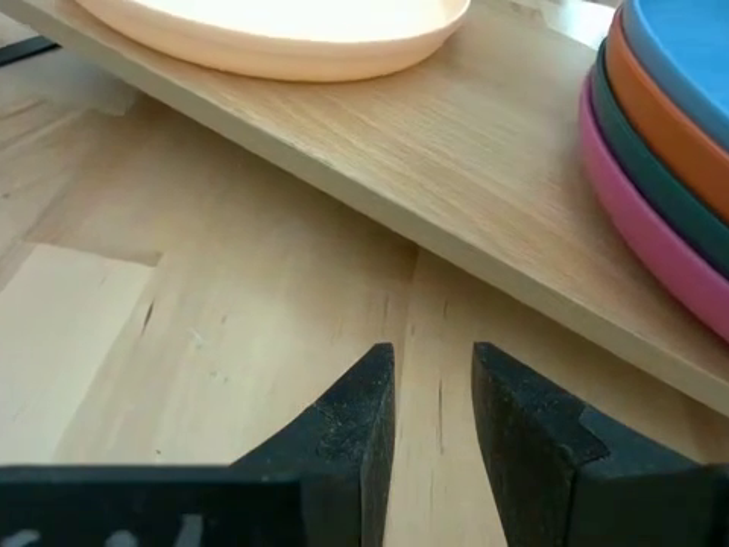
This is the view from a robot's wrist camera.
> I'm trying to tell which is farther from the camera, pixel (476,318) or pixel (421,480).
Pixel (476,318).
> How far is it from pixel (233,230) over to pixel (725,312) in centimetres?
Roughly 16.7 cm.
> Of pixel (473,254) and pixel (410,128), which has the smaller depth?
Pixel (473,254).
> What depth would a depth sensor at the camera report for pixel (233,230) in centimetres?
Roughly 19.8 cm.
> Work out how far pixel (725,312) is from the camera's viewpoint. In centimetres, please.
Roughly 12.2 cm.
> Give me the range from the camera to pixel (713,251). In centimetres, please.
Roughly 11.9 cm.
